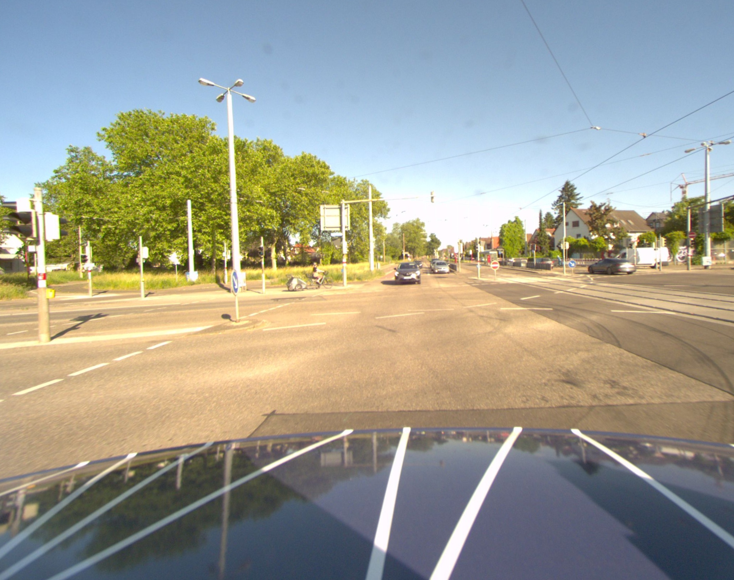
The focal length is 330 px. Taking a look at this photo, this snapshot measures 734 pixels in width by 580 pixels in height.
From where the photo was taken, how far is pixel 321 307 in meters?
13.1

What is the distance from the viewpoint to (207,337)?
8326 mm

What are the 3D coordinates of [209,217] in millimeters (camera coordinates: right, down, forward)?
(-15085, -7252, 33947)

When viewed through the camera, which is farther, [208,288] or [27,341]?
[208,288]

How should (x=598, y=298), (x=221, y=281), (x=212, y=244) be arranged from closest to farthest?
(x=598, y=298) → (x=221, y=281) → (x=212, y=244)

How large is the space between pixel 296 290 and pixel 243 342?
12.4 metres

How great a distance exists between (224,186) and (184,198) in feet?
20.6

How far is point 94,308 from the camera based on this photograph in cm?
1693

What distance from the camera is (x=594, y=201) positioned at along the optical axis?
4741 cm

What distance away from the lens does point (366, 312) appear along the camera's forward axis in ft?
36.7

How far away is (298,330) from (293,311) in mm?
3723

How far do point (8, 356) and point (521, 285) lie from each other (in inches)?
803

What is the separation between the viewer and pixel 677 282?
1669cm

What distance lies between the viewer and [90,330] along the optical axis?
10.3 m

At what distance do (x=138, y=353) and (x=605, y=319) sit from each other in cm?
1086

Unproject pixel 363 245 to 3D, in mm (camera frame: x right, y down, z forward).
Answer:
(-248, -8426, 61888)

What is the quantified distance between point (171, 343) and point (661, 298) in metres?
15.9

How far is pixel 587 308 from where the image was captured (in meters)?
9.80

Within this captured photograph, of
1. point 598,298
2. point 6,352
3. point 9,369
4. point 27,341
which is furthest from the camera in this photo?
point 598,298

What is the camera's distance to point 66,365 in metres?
6.83

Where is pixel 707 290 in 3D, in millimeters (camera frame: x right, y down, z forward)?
(15397, 68, 13031)

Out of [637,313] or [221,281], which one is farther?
[221,281]

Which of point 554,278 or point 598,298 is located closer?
point 598,298
